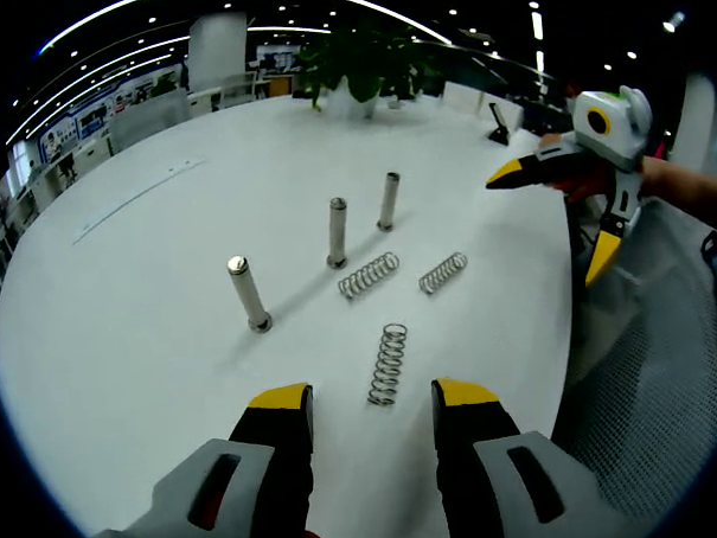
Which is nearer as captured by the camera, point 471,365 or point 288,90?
point 471,365

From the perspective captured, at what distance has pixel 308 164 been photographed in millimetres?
356

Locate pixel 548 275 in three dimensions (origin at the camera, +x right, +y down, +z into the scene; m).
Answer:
(0.214, 0.008, 0.227)

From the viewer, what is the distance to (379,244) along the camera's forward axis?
0.235 metres

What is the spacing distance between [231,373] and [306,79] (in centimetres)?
75.3

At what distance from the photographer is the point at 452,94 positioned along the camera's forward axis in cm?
106.8

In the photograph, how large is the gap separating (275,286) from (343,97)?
57.8 centimetres

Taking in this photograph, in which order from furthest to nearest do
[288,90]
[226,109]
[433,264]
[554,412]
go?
[288,90] > [226,109] > [433,264] > [554,412]

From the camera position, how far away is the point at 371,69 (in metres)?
0.450

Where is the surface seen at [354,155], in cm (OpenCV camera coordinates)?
(-0.7, -18.8, 39.1)

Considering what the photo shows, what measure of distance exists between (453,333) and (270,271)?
152 mm

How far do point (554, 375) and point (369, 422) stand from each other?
0.151 meters

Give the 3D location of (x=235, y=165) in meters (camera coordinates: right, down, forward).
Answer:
(-0.201, -0.167, 0.350)

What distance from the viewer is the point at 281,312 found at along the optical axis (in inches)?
6.88

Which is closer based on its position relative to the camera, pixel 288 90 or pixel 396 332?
pixel 396 332

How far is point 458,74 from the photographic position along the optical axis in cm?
360.7

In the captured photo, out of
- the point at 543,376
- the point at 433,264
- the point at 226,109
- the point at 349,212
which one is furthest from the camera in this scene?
the point at 226,109

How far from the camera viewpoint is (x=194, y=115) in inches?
68.03

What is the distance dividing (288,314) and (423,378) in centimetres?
10.2

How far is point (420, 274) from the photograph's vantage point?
0.212 m

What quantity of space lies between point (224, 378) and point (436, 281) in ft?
0.573

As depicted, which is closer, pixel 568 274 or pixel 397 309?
pixel 397 309

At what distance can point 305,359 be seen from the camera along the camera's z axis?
15.1cm
